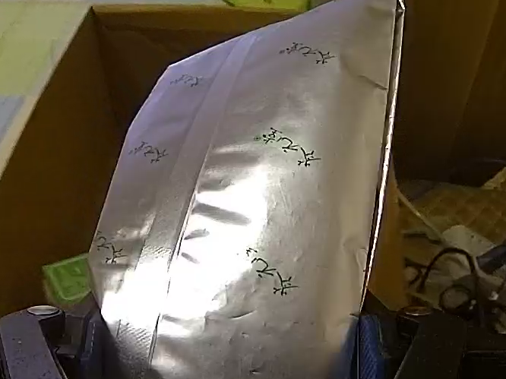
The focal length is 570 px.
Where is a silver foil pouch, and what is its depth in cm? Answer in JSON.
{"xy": [232, 248], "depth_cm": 11.2}
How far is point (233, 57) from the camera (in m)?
0.14
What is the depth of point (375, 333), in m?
0.10
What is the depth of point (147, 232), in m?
0.12
